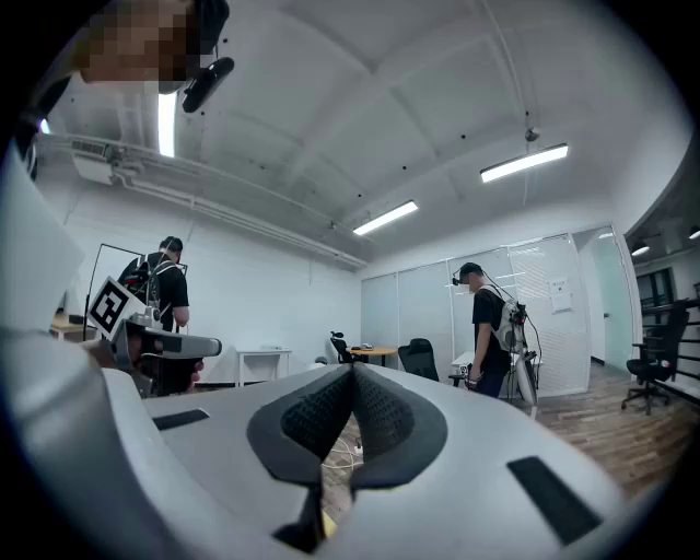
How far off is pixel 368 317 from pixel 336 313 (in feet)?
2.637

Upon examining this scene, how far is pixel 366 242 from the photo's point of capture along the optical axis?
4.575 m

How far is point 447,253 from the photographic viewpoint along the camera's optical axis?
117.52 inches

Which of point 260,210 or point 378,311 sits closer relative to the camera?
point 260,210

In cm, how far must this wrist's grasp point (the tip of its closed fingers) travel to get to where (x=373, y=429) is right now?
4.8

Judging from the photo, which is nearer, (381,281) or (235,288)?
(235,288)

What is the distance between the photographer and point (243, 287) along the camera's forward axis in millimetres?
2604

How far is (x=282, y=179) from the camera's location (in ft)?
9.411

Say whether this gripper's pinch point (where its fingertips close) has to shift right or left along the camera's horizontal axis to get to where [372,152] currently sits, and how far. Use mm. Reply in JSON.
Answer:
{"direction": "right", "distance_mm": 301}

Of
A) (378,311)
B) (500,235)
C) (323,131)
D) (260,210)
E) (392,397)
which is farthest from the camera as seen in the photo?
(378,311)

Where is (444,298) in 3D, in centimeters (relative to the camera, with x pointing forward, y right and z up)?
(285.4, 167.0, -31.4)

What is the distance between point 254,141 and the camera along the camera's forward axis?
6.476ft

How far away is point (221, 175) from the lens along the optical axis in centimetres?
207.5

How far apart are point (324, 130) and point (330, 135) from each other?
0.127m

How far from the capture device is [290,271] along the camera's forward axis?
10.913ft

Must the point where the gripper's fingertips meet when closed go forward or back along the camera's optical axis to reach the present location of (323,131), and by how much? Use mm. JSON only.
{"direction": "forward", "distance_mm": 1913}

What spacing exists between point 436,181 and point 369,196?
4.670 ft

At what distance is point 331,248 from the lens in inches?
141.46

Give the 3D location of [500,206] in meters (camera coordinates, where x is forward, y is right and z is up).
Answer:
(2.319, 2.702, 1.399)

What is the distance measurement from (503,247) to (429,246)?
57.06 inches

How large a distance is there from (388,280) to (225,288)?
10.999ft

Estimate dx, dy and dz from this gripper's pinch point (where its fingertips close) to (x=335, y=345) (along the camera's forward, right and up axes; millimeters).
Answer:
(3371, -430, -1353)

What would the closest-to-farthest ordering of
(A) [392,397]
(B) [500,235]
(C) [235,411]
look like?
(C) [235,411], (A) [392,397], (B) [500,235]

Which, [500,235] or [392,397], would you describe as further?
[500,235]

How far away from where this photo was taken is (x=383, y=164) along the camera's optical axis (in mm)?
2612

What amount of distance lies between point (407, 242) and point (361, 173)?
182.4 cm

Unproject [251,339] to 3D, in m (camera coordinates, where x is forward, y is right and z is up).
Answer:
(2.548, -1.840, -1.034)
